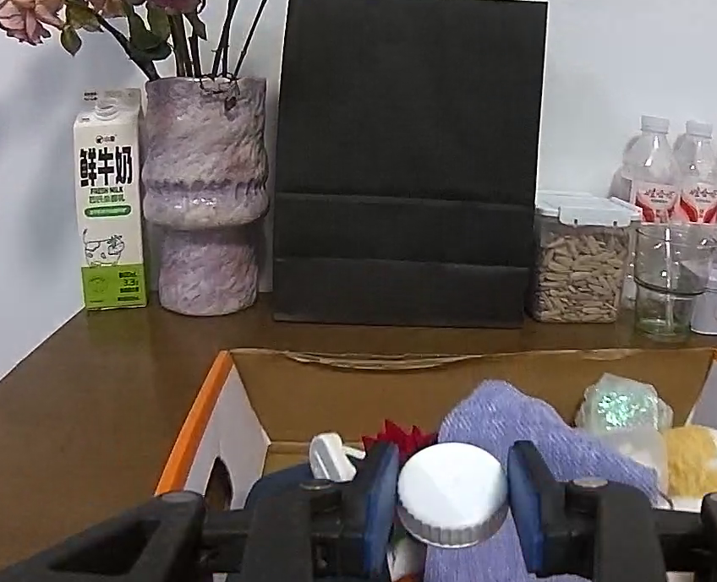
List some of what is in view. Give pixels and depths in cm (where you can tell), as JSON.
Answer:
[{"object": "seed jar", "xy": [579, 260], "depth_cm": 60.4}, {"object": "black paper bag", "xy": [410, 159], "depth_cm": 58.5}, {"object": "purple cloth", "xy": [533, 430]}, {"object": "white-capped bottle", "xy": [452, 492], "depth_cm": 12.8}, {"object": "milk carton", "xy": [107, 205], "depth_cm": 62.0}]

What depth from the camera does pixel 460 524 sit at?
0.398 ft

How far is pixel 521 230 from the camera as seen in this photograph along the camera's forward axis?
591mm

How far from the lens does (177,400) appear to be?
46.5cm

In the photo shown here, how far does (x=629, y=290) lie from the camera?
2.091 ft

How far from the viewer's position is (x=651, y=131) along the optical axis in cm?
63.2

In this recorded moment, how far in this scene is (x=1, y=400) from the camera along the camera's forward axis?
445 mm

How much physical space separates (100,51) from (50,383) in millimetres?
405

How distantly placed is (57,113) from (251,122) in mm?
288

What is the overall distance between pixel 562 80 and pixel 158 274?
0.500m

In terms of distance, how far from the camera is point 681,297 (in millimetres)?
584

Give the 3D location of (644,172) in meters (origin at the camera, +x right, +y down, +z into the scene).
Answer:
(0.316, -0.135, 0.645)

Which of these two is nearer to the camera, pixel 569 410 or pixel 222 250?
pixel 569 410

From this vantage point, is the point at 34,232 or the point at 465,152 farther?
the point at 34,232

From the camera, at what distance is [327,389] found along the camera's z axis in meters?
0.381

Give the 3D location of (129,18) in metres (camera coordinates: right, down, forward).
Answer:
(-0.229, -0.260, 0.544)

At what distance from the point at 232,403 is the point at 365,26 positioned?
0.383m

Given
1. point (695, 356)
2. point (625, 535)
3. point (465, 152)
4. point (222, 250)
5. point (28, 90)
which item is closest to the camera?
point (625, 535)
